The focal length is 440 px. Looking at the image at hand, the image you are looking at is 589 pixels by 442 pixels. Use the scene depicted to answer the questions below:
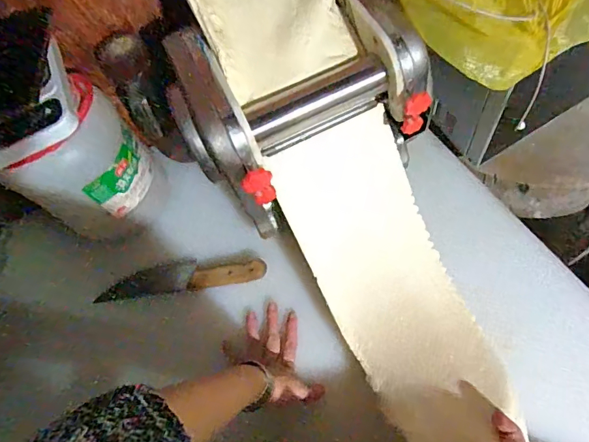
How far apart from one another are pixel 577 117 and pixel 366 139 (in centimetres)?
44.4

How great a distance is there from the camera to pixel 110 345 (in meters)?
0.79

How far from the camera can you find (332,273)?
609 mm

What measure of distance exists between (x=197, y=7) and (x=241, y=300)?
0.42m

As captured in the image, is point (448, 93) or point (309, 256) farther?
point (448, 93)

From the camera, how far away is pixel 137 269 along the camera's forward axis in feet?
2.60

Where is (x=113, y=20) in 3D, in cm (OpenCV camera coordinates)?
(-25.0, -28.0, 62.4)

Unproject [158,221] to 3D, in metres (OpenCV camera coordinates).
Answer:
(-0.230, -0.001, 0.786)

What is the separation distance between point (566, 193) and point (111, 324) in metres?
0.82

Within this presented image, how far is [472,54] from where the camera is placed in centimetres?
48.6

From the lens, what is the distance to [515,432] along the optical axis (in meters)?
0.45

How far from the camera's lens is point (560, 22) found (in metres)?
0.47

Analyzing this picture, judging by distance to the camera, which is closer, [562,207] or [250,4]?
[250,4]

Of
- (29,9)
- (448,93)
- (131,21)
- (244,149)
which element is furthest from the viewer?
(448,93)

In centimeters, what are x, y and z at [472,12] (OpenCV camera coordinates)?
(19.5, -22.8, 45.0)

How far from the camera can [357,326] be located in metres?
0.59

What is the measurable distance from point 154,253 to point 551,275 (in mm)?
656

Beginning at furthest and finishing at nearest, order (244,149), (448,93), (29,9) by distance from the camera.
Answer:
(448,93), (29,9), (244,149)

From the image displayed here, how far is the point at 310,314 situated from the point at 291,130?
273mm

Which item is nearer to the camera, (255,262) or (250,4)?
(250,4)

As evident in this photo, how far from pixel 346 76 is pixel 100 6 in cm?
35.1

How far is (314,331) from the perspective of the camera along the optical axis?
2.136 feet

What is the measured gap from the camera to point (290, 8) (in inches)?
21.02
